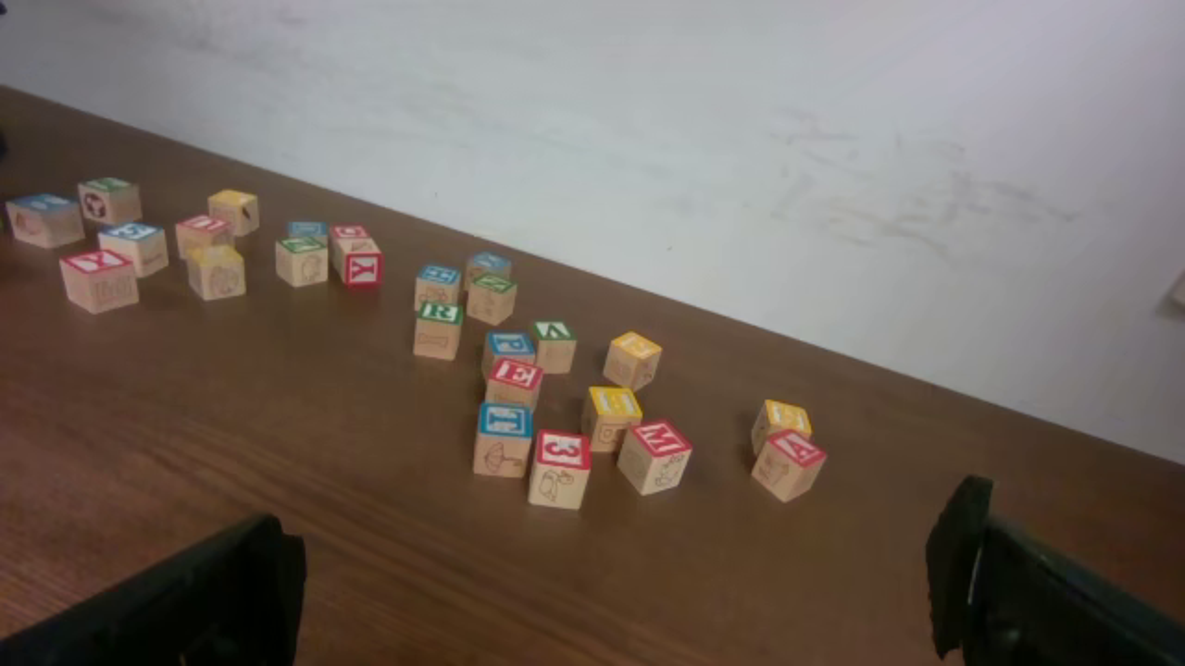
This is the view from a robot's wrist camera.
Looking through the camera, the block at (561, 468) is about 32.7 centimeters away.
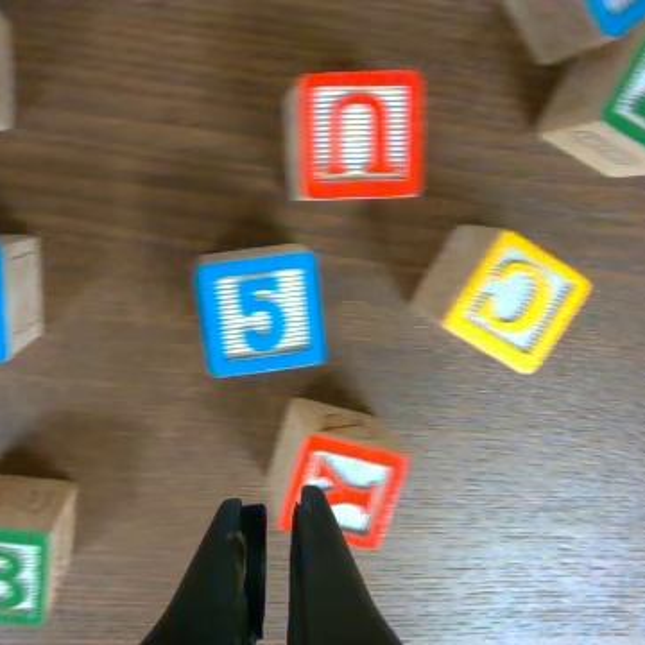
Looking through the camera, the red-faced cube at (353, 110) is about 14.2 centimeters away.
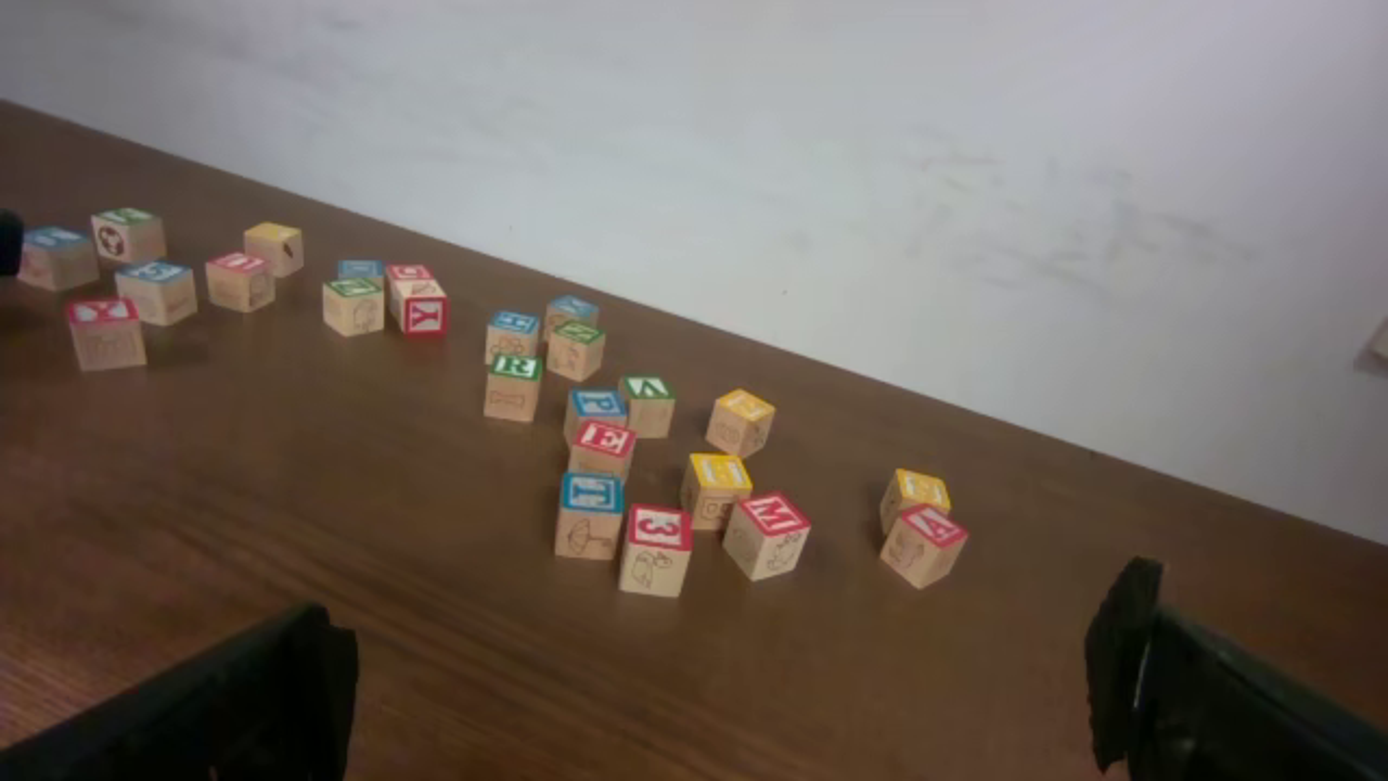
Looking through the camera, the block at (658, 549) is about 32.7 centimeters away.
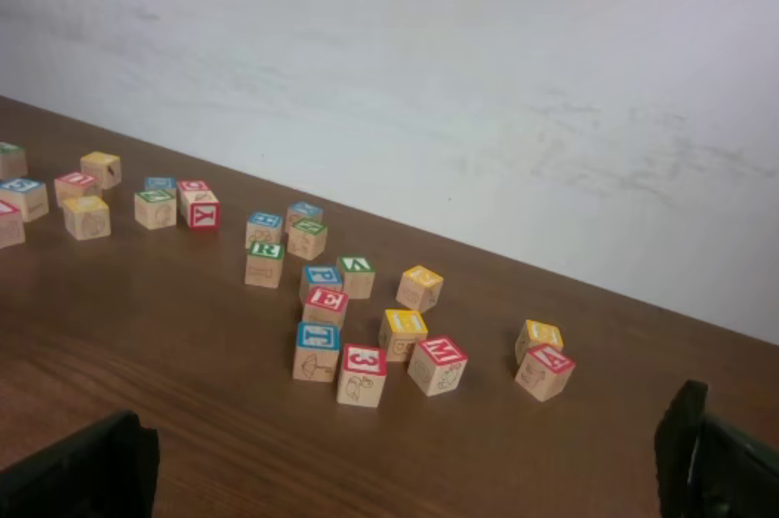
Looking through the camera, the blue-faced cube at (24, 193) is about 44.4 centimeters away.
